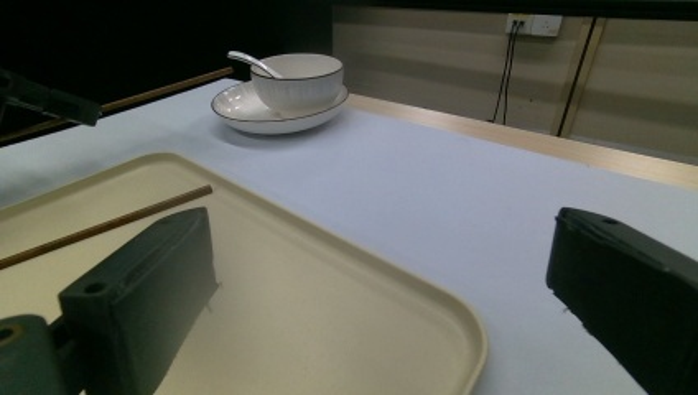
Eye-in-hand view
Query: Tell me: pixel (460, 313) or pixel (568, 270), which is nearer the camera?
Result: Pixel (568, 270).
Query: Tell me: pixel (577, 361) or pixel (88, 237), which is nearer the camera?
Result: Pixel (577, 361).
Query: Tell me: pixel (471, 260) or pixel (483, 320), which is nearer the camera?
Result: Pixel (483, 320).
